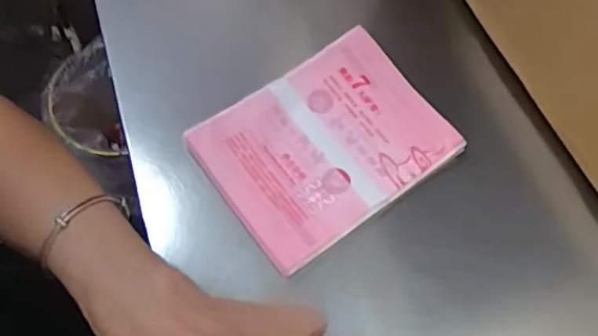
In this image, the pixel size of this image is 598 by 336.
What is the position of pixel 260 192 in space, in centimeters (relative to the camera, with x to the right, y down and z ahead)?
(-2.7, 1.7, 39.4)

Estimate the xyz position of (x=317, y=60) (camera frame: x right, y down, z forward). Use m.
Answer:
(0.014, -0.082, 0.435)

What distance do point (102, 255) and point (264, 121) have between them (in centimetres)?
15.2

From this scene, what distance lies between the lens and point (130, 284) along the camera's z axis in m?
0.305

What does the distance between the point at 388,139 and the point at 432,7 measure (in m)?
0.192

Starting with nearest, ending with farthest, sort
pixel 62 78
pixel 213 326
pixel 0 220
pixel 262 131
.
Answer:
pixel 213 326 → pixel 0 220 → pixel 262 131 → pixel 62 78

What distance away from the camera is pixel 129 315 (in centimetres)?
29.9

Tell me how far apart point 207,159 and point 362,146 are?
0.112 metres

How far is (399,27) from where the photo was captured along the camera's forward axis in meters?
0.616

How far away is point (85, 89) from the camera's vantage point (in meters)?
0.934

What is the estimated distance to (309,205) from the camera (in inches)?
15.53

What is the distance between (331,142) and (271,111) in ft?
0.163

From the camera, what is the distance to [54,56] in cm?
114.5

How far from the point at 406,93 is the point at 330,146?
73 mm

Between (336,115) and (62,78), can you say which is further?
(62,78)

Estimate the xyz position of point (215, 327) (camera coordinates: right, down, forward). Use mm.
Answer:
(-44, 85, 302)

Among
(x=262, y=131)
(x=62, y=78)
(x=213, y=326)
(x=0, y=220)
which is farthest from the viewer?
(x=62, y=78)

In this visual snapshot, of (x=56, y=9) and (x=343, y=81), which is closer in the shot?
(x=343, y=81)

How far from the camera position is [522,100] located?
0.459 m

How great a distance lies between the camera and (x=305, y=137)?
41.3cm

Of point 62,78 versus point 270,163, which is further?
point 62,78

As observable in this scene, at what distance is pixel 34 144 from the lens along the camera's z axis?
36.7 cm

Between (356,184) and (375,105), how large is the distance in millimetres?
68
